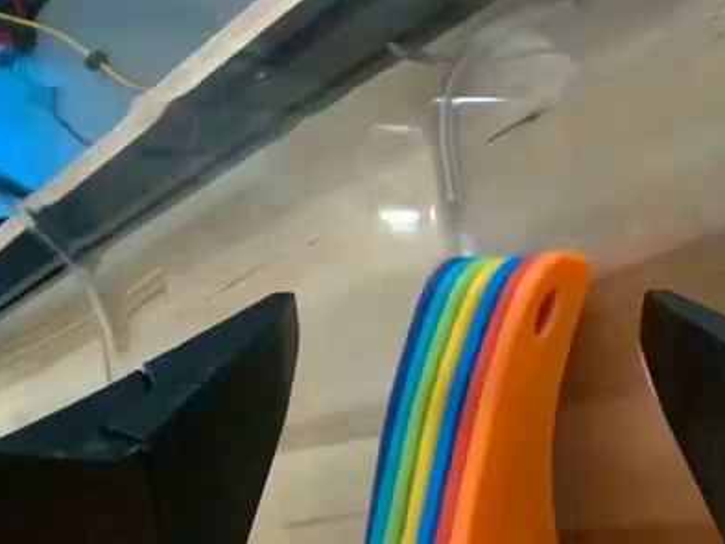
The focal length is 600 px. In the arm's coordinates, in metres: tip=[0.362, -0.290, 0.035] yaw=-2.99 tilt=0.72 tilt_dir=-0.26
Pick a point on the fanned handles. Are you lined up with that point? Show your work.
Fanned handles: pixel (497, 366)
Spot straight below the gripper: (476, 316)
Gap right in the image: about 0.008 m
Gap up in the image: about -0.005 m
Image right, in the arm's axes = (cos(yaw), sin(yaw)) = (cos(-2.99), sin(-2.99)) = (-0.989, -0.151)
Image up, in the arm's axes = (-sin(yaw), cos(yaw)) = (0.151, -0.989)
Move = gap right * image right + gap up * image up = 0.008 * (-0.989, -0.151) + (-0.005) * (0.151, -0.989) = (-0.009, 0.004) m
Target = tip + move = (0.362, -0.290) + (-0.009, 0.004) = (0.353, -0.286) m
Length of the move = sqrt((-0.009)^2 + 0.004^2) = 0.010 m
Lined up (within 0.02 m)? 0.010 < 0.02, so yes
